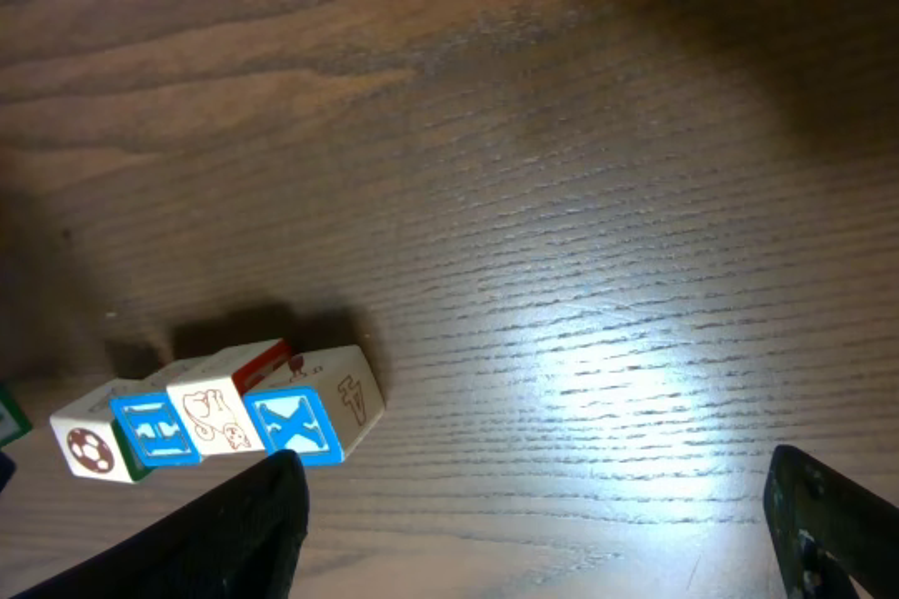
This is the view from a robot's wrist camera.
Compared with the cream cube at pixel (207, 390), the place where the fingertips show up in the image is lower.
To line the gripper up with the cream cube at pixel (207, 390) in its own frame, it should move 10.7 centimeters to the left and 3.2 centimeters down.
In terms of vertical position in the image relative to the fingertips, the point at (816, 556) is further down.
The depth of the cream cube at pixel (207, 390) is 17.9 centimeters.
